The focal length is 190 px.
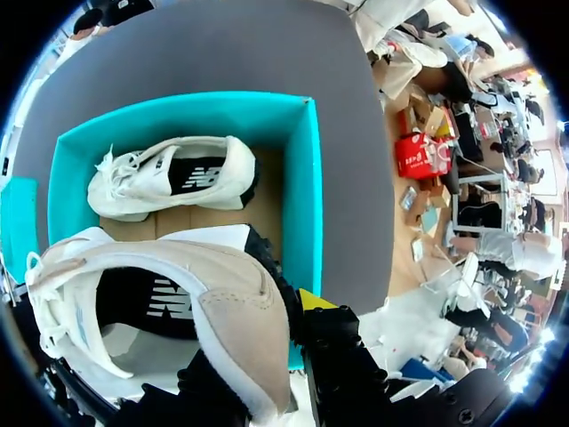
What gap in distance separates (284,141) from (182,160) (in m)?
0.149

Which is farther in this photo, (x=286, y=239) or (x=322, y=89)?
(x=322, y=89)

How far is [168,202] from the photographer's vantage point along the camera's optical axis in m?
0.176

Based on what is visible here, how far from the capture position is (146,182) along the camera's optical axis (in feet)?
0.546

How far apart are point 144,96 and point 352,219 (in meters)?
0.486

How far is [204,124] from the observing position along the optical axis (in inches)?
7.80

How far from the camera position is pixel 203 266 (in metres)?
0.067

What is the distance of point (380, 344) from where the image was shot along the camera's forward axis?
127.5 cm

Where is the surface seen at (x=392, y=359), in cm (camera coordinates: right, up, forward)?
(118.6, -153.8, 133.5)

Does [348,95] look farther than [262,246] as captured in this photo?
Yes

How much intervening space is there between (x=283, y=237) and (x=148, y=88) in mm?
410

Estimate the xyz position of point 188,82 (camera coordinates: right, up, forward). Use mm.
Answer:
(-185, 264, 260)

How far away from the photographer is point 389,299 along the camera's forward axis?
1.258m

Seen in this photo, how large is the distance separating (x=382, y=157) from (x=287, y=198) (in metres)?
0.238

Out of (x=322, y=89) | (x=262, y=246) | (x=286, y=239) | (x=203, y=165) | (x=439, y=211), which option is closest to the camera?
(x=262, y=246)

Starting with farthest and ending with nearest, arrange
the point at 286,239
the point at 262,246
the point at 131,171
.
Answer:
the point at 286,239 → the point at 131,171 → the point at 262,246

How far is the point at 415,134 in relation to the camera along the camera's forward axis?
100.2cm

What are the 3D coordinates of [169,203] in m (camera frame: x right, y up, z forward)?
(-0.123, 0.016, 0.178)

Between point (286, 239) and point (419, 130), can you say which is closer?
point (286, 239)

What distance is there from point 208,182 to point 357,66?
45.1 centimetres

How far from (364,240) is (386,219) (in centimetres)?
6.9

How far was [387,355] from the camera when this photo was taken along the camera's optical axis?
130.8 centimetres

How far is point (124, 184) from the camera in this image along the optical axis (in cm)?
16.5
